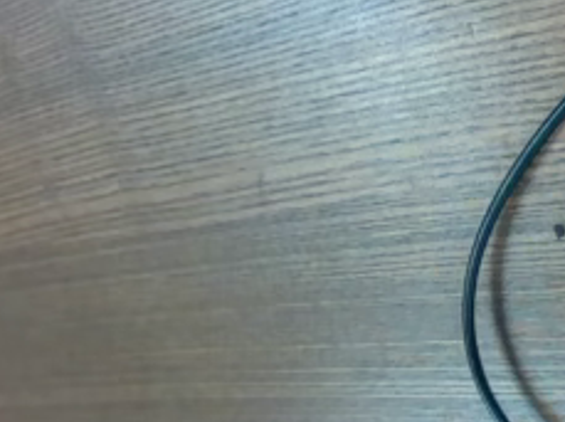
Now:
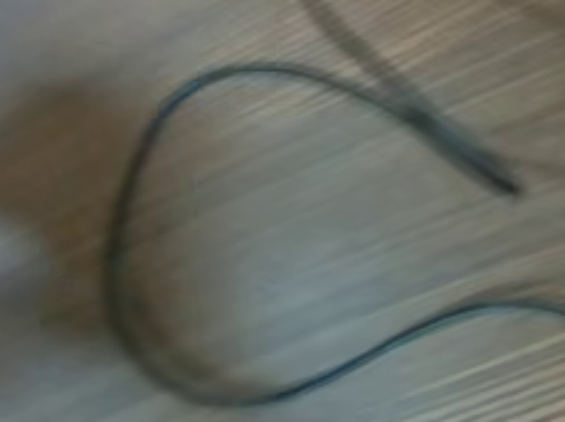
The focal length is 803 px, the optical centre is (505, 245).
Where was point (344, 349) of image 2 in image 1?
out of view
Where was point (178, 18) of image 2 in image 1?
out of view
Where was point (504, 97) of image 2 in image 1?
out of view
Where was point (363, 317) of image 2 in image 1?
out of view
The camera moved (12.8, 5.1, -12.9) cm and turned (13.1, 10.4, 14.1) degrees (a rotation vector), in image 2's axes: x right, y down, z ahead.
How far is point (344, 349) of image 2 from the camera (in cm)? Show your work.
Match in image 1: out of view, so can't triangulate
Estimated depth: about 33.2 cm
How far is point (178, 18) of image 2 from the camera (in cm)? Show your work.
Match in image 1: out of view, so can't triangulate
Estimated depth: about 32.2 cm
